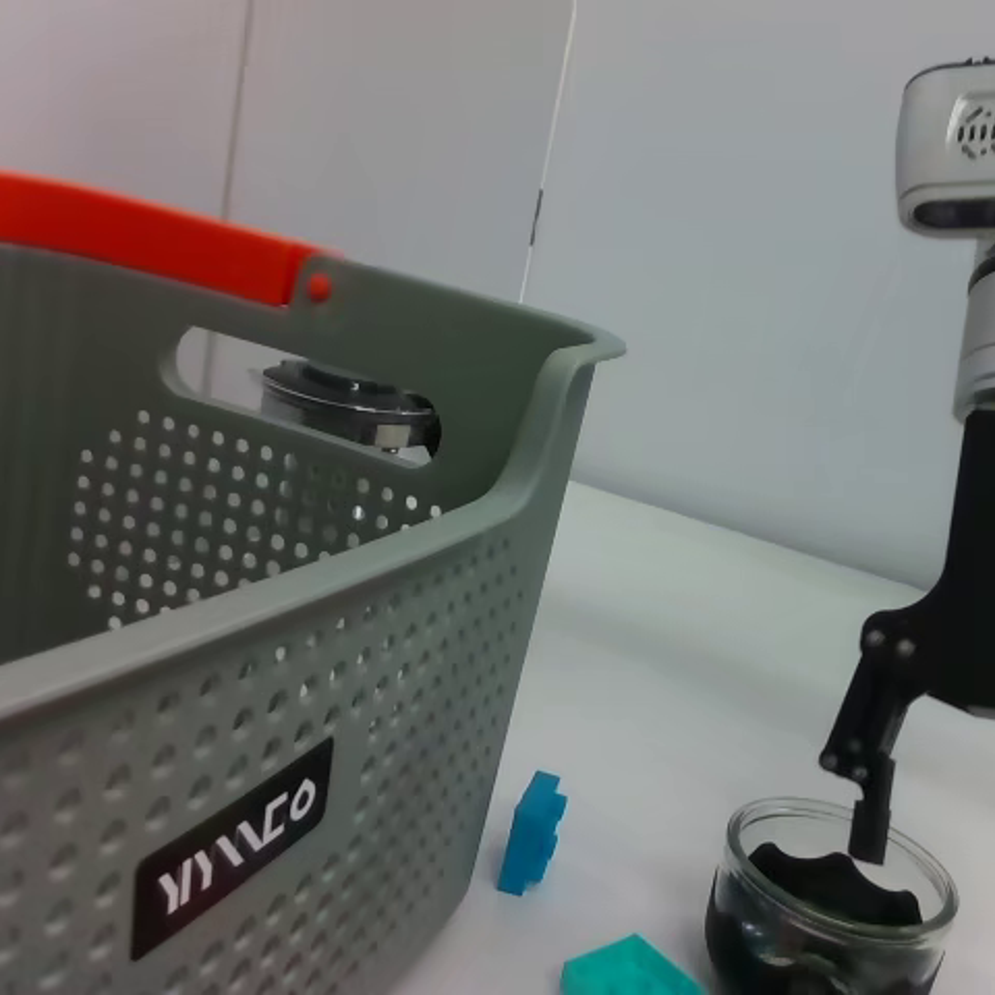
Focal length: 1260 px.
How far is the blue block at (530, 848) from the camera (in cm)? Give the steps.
Actual span: about 4.2 cm
Edge pixels: (519, 893), (550, 773)
Span in the image = sqrt((550 - 519)^2 + (893 - 773)^2) = 124 px
Distance = focal length * actual span / span in the image = 1260 * 4.2 / 124 = 42.7 cm
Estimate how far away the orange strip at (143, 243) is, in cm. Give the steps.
Actual span: about 2.3 cm
Edge pixels: (138, 268), (153, 204)
Span in the image = sqrt((153 - 138)^2 + (268 - 204)^2) = 66 px
Distance = focal length * actual span / span in the image = 1260 * 2.3 / 66 = 43.9 cm
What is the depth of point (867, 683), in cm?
39.5
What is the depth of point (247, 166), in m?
0.630
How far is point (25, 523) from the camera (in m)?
0.469
